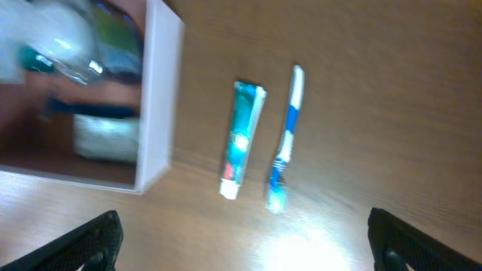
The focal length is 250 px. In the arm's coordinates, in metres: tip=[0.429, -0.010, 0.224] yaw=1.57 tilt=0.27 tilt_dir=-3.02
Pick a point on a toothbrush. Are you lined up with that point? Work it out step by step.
Toothbrush: pixel (276, 187)
Spot straight below the gripper: (245, 135)
Error right in the image: about 0.043 m
Error up in the image: about -0.073 m
Image right, in the arm's axes = (cos(yaw), sin(yaw)) = (cos(1.57), sin(1.57)) = (0.001, 1.000)
Image up, in the arm's axes = (-sin(yaw), cos(yaw)) = (-1.000, 0.001)
Move = error right * image right + error up * image up = 0.043 * (0.001, 1.000) + (-0.073) * (-1.000, 0.001) = (0.073, 0.043) m
Target = tip + move = (0.429, -0.010) + (0.073, 0.043) = (0.502, 0.033) m
Length of the move = sqrt(0.073^2 + 0.043^2) = 0.085 m
Lined up (within 0.02 m)? 0.085 >= 0.02, so no
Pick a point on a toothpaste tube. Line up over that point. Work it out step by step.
Toothpaste tube: pixel (250, 95)
Spot straight below the gripper: (245, 135)
Error right in the image: about 0.006 m
Error up in the image: about 0.050 m
Image right, in the arm's axes = (cos(yaw), sin(yaw)) = (cos(1.57), sin(1.57)) = (0.001, 1.000)
Image up, in the arm's axes = (-sin(yaw), cos(yaw)) = (-1.000, 0.001)
Move = error right * image right + error up * image up = 0.006 * (0.001, 1.000) + 0.050 * (-1.000, 0.001) = (-0.050, 0.006) m
Target = tip + move = (0.429, -0.010) + (-0.050, 0.006) = (0.379, -0.004) m
Length of the move = sqrt((-0.050)^2 + 0.006^2) = 0.050 m
Lined up already (within 0.02 m)? 0.050 >= 0.02, so no
